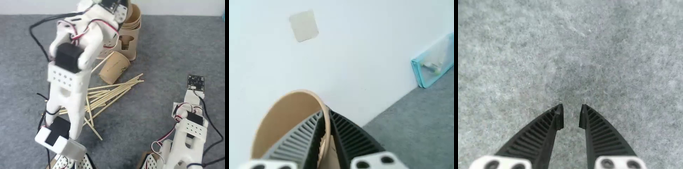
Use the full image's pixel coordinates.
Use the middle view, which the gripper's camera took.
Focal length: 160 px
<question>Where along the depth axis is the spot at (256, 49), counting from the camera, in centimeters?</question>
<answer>32.5 cm</answer>
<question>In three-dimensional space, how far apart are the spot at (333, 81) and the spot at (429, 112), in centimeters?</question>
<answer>26.2 cm</answer>
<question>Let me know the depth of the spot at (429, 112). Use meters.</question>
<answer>0.415 m</answer>
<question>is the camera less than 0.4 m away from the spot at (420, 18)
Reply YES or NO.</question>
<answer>NO</answer>
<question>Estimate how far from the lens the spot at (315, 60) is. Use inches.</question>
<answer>15.3 in</answer>
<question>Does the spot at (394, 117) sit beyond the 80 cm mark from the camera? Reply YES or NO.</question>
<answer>NO</answer>
